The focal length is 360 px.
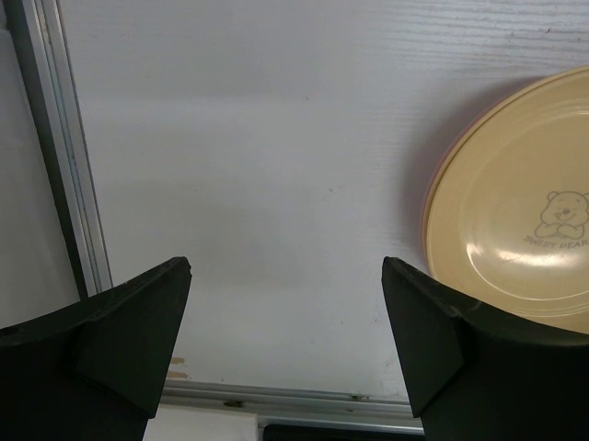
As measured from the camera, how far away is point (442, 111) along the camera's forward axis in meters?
0.257

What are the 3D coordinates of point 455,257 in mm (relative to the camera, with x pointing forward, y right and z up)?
(268, 118, -24)

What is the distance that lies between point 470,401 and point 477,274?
226 millimetres

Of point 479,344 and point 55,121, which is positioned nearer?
point 479,344

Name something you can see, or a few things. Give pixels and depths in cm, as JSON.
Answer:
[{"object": "metal rail", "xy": [64, 164], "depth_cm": 33.1}]

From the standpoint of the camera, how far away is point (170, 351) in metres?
0.130

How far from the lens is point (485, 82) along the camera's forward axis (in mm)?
248

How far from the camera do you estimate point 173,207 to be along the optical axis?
301 mm

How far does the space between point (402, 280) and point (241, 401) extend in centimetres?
31.5

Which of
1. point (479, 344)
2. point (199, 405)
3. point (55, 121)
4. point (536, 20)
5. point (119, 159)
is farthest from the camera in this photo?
point (199, 405)

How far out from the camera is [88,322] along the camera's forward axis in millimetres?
81

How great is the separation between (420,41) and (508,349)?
0.238m

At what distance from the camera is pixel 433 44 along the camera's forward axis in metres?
0.242

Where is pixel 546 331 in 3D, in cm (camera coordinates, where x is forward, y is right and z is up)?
(7.2, 5.0, -2.1)

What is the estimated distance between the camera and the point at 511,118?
0.225 metres

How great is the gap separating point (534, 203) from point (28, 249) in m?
0.442

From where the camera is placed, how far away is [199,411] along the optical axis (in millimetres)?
378

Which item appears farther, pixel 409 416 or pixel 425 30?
pixel 409 416
